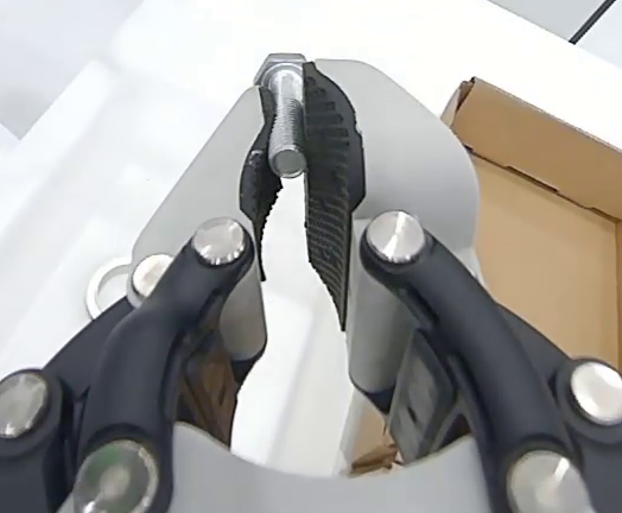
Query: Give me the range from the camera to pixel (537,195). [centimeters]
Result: 54
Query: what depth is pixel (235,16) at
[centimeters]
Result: 52
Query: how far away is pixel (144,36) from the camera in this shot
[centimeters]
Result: 48
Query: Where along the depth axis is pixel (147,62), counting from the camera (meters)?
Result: 0.47
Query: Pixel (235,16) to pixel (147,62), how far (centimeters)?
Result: 10
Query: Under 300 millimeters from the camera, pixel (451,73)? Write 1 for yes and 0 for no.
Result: 0
